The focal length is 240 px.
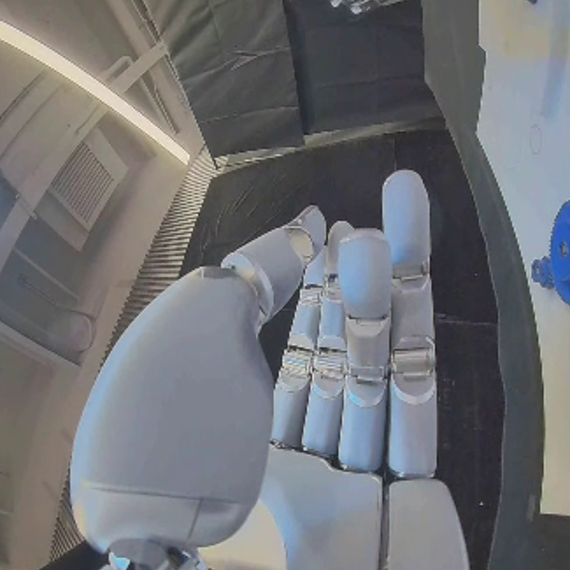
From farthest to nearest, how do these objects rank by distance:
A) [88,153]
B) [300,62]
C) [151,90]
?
1. [151,90]
2. [88,153]
3. [300,62]

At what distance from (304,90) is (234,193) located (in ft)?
1.747

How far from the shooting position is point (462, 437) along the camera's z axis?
1.644 feet

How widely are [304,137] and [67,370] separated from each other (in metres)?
1.830

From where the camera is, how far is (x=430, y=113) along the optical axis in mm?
922

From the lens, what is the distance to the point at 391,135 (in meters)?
0.977

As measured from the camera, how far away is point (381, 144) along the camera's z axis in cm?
97.1

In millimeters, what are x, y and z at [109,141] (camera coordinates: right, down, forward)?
(-1286, -912, 1387)

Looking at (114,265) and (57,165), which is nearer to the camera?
(57,165)

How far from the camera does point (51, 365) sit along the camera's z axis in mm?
1009

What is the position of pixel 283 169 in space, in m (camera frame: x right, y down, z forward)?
(-0.002, -0.451, 1.121)

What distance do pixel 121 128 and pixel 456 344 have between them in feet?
7.523

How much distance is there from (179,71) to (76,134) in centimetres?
83.3

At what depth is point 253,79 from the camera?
3.112 feet

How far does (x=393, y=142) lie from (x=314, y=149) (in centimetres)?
36.8

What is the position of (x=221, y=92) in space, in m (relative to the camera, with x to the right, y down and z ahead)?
(-0.281, -0.750, 0.995)

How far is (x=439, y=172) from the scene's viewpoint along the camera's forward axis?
2.743 feet

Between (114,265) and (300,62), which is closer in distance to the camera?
(300,62)

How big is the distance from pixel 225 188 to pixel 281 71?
0.562 metres

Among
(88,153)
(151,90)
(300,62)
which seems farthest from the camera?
(151,90)

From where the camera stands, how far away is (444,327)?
656 mm

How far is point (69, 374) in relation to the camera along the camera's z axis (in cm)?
110.0

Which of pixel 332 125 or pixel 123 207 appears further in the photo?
pixel 123 207
